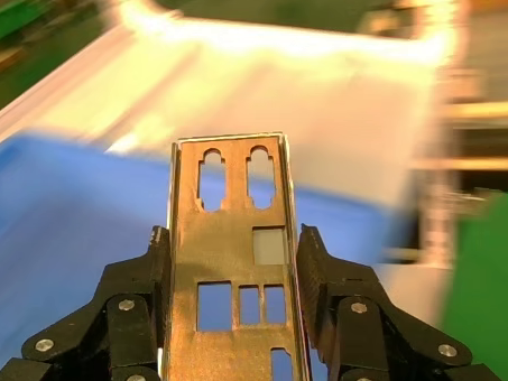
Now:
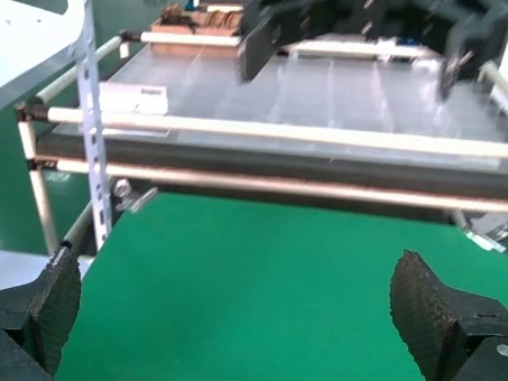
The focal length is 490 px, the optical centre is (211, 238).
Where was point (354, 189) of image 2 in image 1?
out of view
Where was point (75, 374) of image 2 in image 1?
out of view
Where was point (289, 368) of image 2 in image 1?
out of view
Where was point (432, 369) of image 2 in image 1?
on the gripper
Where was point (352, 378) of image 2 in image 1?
out of view
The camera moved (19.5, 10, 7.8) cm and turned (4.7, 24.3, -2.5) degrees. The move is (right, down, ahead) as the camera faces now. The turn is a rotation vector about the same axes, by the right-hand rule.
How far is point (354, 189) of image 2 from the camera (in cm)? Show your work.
In image 1: out of view, so can't triangulate
Estimated depth ≈ 98.3 cm
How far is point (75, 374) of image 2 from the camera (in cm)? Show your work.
In image 1: out of view, so can't triangulate
Estimated depth ≈ 52.6 cm
